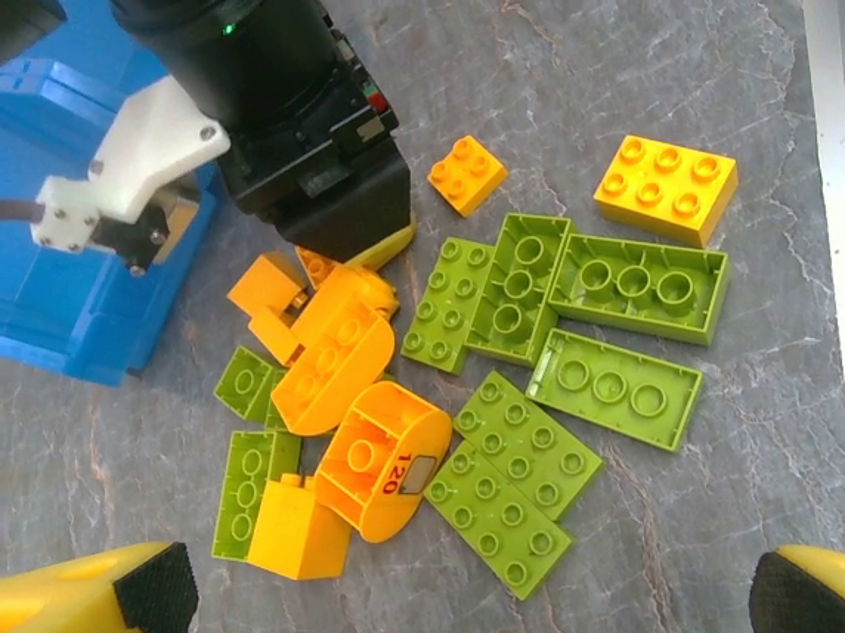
In this image, the small orange block @ 300,537 sits on the gripper's left.
The in-plane displacement between the gripper axis and the orange lego @ 668,191 amounts to 0.078 m to the right and 0.030 m up.
Measured against the claw, the green brick @ 635,394 lies right.
The axial distance from the jaws to the orange lego @ 668,191 is 0.172 m.
The distance from the camera to the small orange block @ 300,537 is 0.256 m.
Measured along the approach axis, the fingertips are short of the green brick @ 635,394 by 0.130 m.
